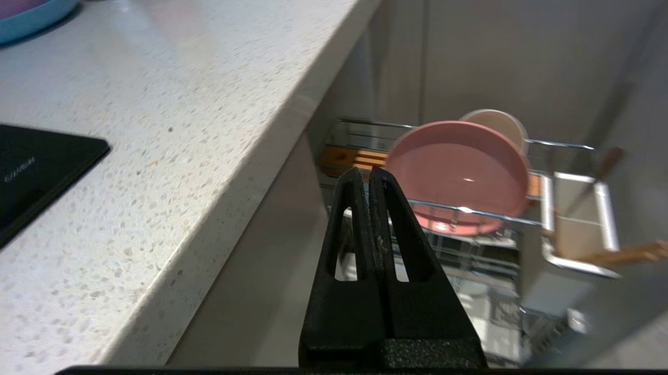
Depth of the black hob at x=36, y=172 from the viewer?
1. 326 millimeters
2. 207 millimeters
2. 207 millimeters
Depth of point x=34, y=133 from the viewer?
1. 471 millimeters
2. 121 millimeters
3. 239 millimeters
3. 239 millimeters
